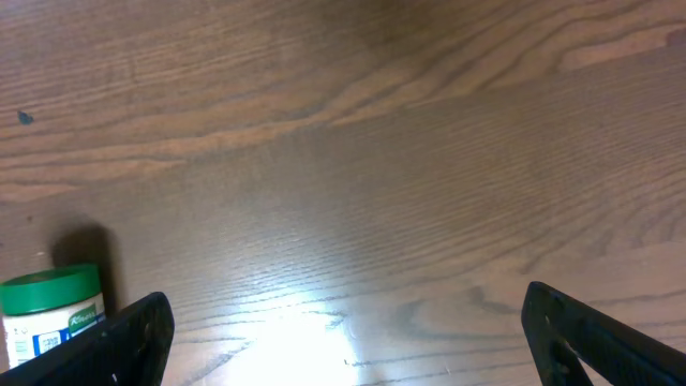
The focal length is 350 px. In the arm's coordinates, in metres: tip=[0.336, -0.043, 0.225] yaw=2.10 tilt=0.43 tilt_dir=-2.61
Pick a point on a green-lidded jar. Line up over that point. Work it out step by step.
Green-lidded jar: at (50, 299)
Where the gripper would land: (341, 229)
Error right in the picture ≈ -0.231 m
Error up in the picture ≈ -0.051 m
Picture right, in the arm's axes = (cos(yaw), sin(yaw)) = (cos(2.10), sin(2.10)) = (-0.505, 0.863)
Picture up, in the arm's axes = (-sin(yaw), cos(yaw)) = (-0.863, -0.505)
Move = error right × picture right + error up × picture up = -0.231 × (-0.505, 0.863) + (-0.051) × (-0.863, -0.505) = (0.161, -0.174) m
Target = tip + move = (0.336, -0.043) + (0.161, -0.174) = (0.497, -0.217) m
Length of the move = √(0.161² + (-0.174)²) = 0.237 m
Lined up before the move (within 0.02 m)? 0.237 ≥ 0.02, so no
